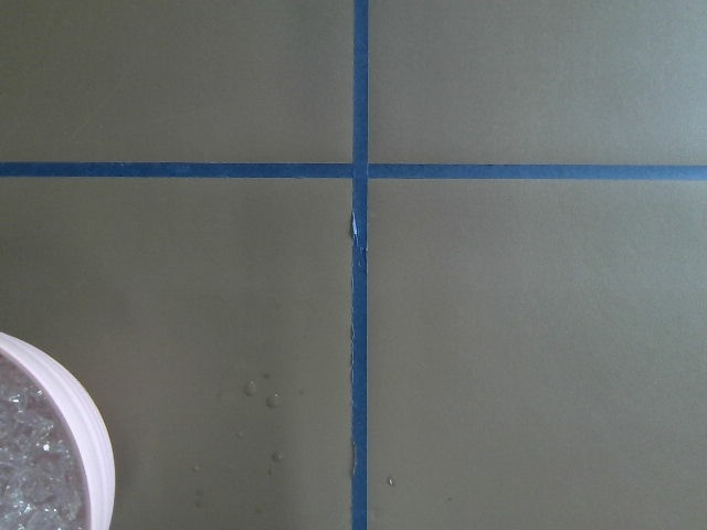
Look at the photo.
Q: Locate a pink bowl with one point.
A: (91, 455)
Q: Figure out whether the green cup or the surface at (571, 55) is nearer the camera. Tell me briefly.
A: This photo doesn't show any green cup.
